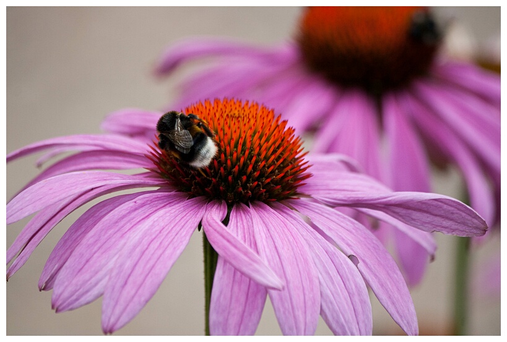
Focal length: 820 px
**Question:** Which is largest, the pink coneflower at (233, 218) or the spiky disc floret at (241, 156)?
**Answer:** pink coneflower

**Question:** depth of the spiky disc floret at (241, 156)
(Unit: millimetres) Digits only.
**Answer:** 172

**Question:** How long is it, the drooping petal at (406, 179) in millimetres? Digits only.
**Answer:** 51

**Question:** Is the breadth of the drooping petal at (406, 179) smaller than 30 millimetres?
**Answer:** yes

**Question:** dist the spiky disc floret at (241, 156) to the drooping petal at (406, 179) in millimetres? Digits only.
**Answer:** 66

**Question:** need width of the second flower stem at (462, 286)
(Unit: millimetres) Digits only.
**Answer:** 4

